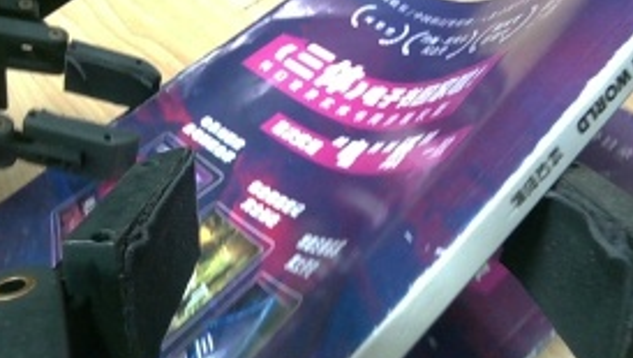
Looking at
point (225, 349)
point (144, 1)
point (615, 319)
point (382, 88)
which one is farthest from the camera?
point (144, 1)

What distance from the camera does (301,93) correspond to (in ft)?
0.657

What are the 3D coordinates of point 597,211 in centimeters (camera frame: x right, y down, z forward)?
(4.2, 0.5, 7.5)

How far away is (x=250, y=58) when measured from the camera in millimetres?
218

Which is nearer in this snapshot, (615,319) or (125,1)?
(615,319)

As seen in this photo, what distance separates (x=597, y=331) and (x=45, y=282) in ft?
0.256

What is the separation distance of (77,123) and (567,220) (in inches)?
6.49

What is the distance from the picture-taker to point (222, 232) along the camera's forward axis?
6.82 inches

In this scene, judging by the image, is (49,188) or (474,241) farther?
(49,188)

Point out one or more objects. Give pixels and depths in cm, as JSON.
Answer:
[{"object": "purple magazine", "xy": [340, 123], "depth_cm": 18.7}]

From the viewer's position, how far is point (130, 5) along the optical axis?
34.5 centimetres

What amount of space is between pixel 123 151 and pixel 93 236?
0.123 metres

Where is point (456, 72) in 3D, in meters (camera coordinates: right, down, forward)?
(0.050, -0.038, 0.178)

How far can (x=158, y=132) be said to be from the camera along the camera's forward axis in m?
0.210

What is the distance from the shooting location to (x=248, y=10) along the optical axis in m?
0.301

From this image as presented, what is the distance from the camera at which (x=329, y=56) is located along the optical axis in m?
0.207

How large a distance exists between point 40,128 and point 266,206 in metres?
0.085

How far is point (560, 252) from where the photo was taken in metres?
0.081
